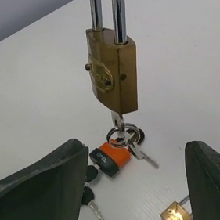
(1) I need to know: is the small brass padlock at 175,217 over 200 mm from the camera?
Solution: yes
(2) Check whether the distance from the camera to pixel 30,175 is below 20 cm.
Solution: yes
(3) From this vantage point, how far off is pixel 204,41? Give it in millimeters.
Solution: 553 mm
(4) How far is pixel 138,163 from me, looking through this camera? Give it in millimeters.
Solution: 431 mm
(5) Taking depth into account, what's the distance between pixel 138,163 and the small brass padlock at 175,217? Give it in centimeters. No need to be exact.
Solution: 10 cm
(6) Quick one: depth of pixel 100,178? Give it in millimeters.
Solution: 434 mm
